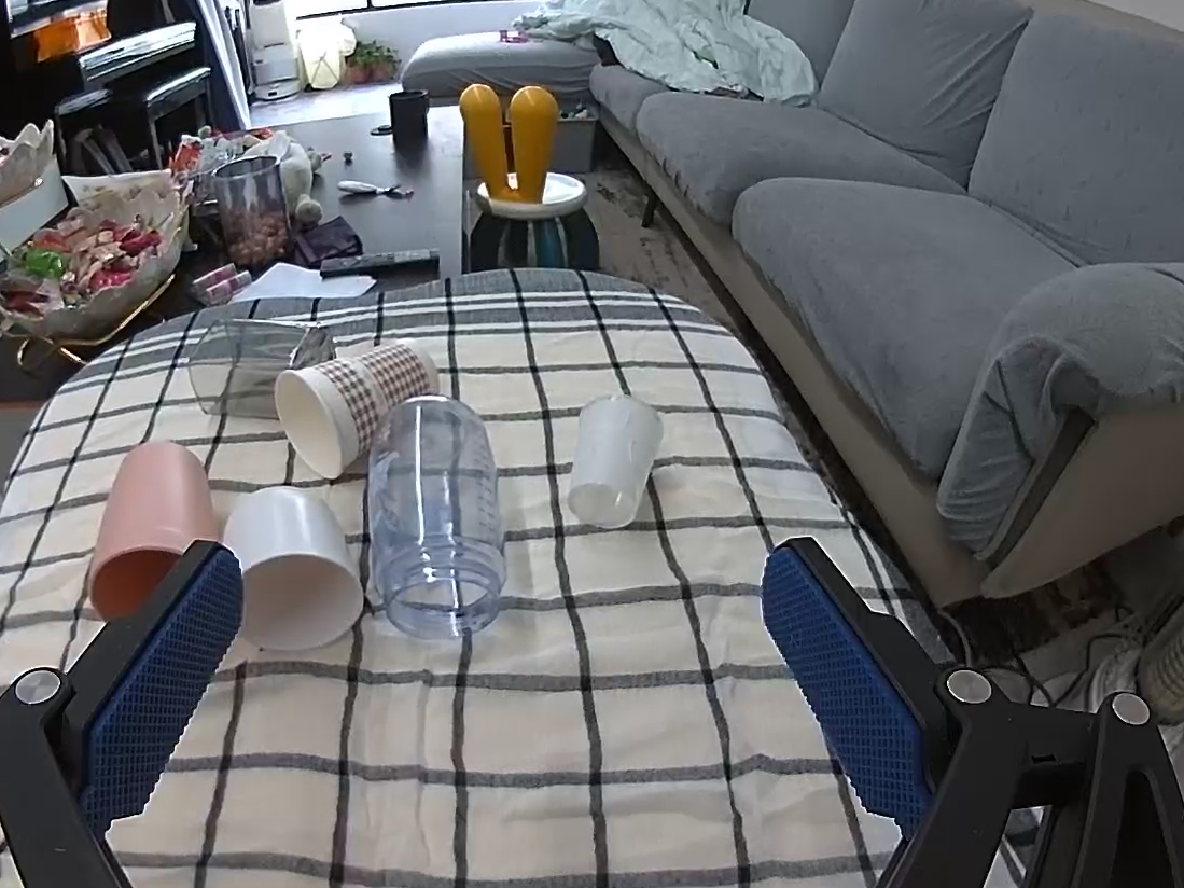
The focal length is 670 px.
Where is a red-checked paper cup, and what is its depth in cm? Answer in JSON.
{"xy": [333, 404], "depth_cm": 38.3}
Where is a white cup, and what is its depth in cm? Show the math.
Pixel: (614, 429)
Opposite edges: (605, 527), (625, 395)
Size in the image = sqrt((625 - 605)**2 + (527 - 395)**2) = 134 px
Actual size ~ 7.8 cm
Depth = focal length * actual size / size in the image = 670 * 7.8 / 134 = 39.0 cm
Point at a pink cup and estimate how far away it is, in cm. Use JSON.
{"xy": [159, 507], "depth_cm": 30.3}
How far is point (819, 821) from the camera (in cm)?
21.1
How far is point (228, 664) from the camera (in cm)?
29.3
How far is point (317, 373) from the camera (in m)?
0.39
